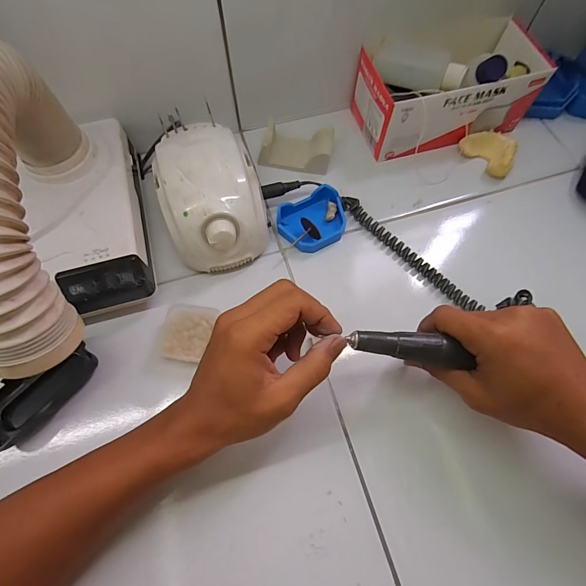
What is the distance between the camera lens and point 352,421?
1.096ft

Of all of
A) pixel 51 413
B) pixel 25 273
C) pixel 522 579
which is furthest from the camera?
pixel 51 413

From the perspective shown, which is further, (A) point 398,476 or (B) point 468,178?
(B) point 468,178

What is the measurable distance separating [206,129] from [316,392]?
29.3 cm

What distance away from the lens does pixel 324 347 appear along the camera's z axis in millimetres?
265

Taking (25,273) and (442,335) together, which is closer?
(25,273)

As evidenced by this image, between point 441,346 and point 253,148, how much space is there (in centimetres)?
34.5

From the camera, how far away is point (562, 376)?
24.6cm

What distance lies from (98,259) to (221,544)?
270 mm

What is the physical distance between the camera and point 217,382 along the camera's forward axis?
0.821 ft

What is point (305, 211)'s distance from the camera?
0.420 m

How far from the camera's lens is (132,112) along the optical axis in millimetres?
427

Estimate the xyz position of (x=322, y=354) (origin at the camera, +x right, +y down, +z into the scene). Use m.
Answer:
(0.022, 0.046, 0.263)

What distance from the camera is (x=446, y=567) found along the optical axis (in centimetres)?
29.4

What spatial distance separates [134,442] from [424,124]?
423 mm

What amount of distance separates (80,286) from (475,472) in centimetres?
39.8

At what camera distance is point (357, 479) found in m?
0.314

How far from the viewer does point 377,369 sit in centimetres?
35.0

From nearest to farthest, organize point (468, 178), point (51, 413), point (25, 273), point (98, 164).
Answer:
1. point (25, 273)
2. point (51, 413)
3. point (98, 164)
4. point (468, 178)

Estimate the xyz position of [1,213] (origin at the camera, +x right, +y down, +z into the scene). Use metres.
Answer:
(-0.169, -0.046, 0.205)

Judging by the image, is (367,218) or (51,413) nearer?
(51,413)

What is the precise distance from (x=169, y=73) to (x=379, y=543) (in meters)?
0.540

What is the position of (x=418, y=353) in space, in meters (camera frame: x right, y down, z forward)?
(0.100, 0.048, 0.280)
